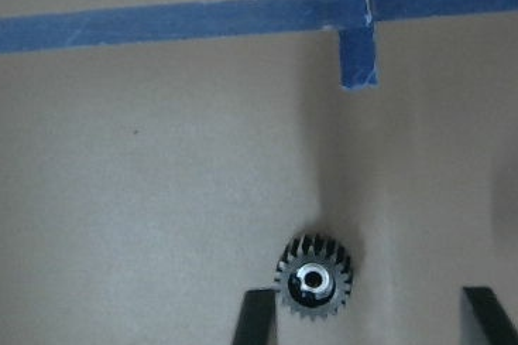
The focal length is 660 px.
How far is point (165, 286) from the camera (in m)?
0.194
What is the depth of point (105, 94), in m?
0.186
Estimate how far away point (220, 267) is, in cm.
19.2
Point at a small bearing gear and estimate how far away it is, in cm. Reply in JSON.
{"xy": [314, 273], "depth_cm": 18.3}
